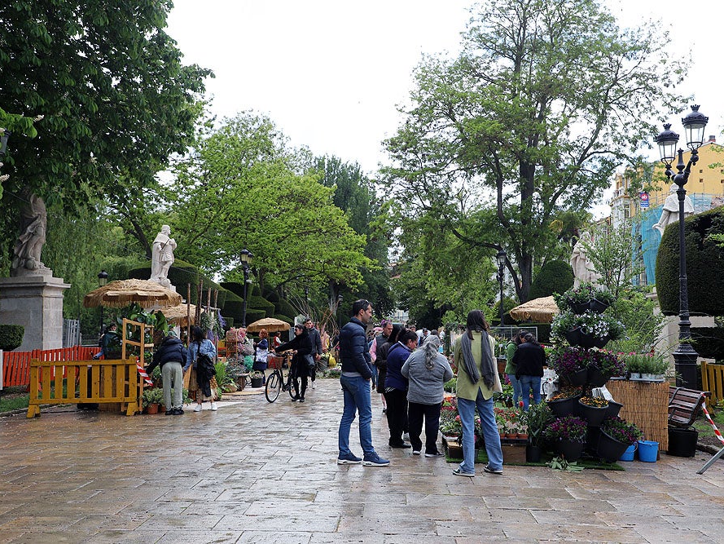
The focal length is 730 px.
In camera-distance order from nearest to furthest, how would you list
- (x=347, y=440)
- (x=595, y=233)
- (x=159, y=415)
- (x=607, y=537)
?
1. (x=607, y=537)
2. (x=347, y=440)
3. (x=159, y=415)
4. (x=595, y=233)

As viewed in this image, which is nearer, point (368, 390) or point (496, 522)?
point (496, 522)

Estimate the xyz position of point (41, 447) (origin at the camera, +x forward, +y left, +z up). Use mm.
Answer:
(10274, 4445, -2427)

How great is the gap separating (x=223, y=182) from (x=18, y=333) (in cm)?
2005

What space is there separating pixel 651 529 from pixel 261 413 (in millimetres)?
10066

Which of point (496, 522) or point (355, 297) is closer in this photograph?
point (496, 522)

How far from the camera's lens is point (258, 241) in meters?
38.9

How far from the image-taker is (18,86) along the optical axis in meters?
15.2

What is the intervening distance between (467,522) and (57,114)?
13117 millimetres

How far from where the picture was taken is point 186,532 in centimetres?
569

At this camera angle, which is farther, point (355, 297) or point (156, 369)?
point (355, 297)

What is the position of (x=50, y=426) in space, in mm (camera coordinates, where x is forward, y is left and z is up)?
(12828, 5397, -2665)

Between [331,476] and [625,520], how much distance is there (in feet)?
10.5

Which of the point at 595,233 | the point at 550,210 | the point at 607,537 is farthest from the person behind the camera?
the point at 550,210

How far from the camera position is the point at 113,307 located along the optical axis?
61.3 feet

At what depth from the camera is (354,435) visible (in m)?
11.5

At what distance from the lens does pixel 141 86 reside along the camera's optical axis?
17.8 metres

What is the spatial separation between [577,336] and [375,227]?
80.6ft

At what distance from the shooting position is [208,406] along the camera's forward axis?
15.8m

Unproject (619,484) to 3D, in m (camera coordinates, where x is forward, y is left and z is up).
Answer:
(7.95, -2.81, -2.31)

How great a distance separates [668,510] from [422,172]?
24.2 m

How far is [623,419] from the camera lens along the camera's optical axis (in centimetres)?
992

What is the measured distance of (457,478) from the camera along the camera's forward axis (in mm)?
8094
